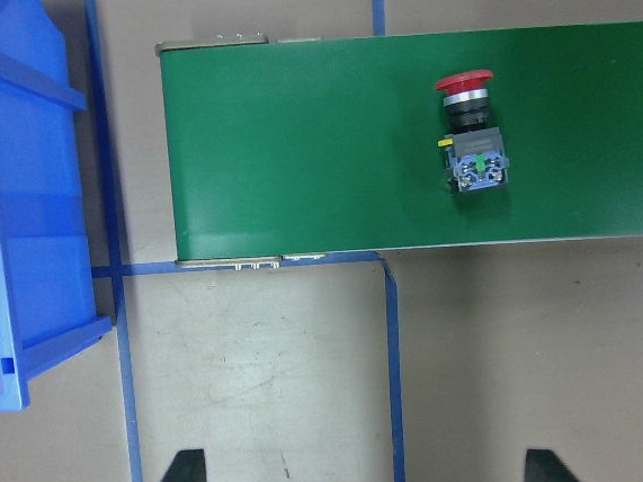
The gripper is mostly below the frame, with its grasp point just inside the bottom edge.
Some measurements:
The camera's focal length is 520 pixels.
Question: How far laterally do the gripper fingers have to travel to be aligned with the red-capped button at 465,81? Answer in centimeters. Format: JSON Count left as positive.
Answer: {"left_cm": -7.8}

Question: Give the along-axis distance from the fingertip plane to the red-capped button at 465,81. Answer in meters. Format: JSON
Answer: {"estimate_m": 0.216}

